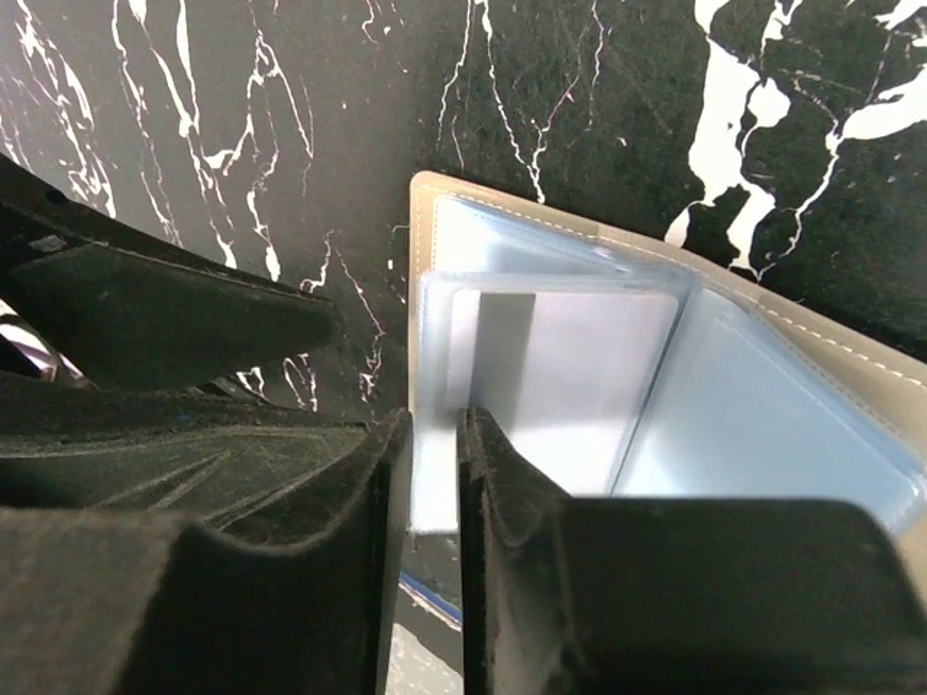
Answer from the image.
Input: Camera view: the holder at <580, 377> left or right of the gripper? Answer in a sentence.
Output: To bring the tool in line with the holder at <580, 377>, nudge it right.
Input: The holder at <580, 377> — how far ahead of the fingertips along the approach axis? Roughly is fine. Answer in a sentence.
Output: The holder at <580, 377> lies ahead of the gripper tips, along the gripper axis, by 1 cm.
